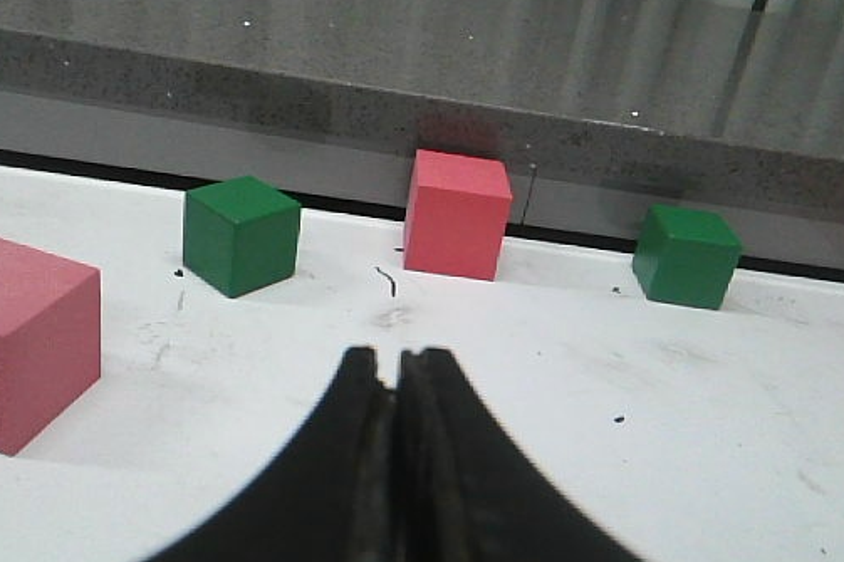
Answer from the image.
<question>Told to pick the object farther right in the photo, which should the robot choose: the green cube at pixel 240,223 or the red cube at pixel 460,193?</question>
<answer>the red cube</answer>
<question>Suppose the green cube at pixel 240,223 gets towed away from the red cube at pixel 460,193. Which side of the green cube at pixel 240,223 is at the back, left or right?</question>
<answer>right</answer>
